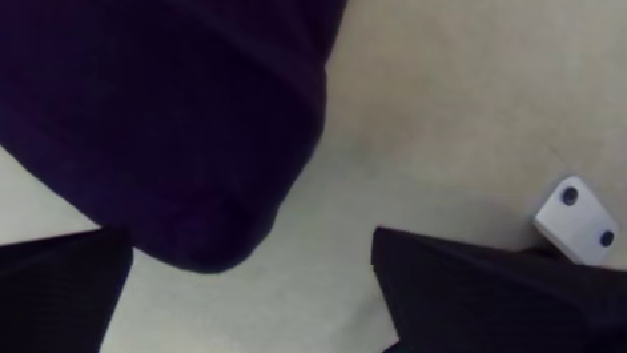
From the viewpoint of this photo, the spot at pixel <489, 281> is 0.071 meters away.
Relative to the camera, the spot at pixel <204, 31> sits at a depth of 0.131 meters.
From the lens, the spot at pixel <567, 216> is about 0.175 meters away.
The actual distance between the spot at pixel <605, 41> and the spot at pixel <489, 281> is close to 0.138 meters.
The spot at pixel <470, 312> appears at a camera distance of 0.077 meters.
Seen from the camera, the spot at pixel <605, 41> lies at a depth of 0.152 meters.
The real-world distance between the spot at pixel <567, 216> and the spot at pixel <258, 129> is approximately 0.135 meters.
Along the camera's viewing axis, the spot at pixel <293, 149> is 0.148 meters out.
